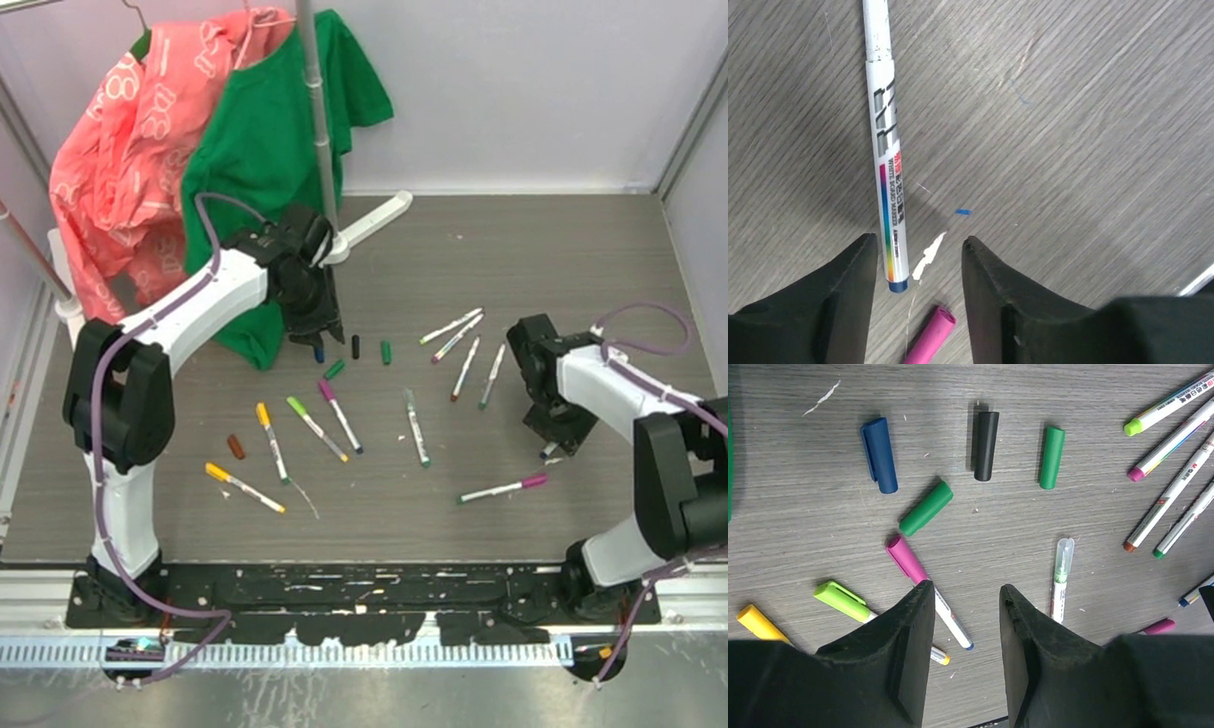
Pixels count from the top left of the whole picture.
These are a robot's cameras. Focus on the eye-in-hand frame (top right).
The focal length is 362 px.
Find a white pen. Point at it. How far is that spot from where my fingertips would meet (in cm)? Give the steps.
Where the fingertips would meet: at (917, 244), depth ≈ 14.9 cm
White pen: at (886, 145), depth ≈ 13.6 cm
Ahead = object depth - fingertip depth = 13.6 - 14.9 = -1.3 cm
Right of the fingertips ≈ -1.2 cm
Down from the fingertips ≈ -3.9 cm
Distance = √(ahead² + right² + down²) = √((-1.3)² + (-1.2)² + (-3.9)²) = 4.3 cm
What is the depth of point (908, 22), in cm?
12.8
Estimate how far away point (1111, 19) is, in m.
0.144
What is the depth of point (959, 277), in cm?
18.2
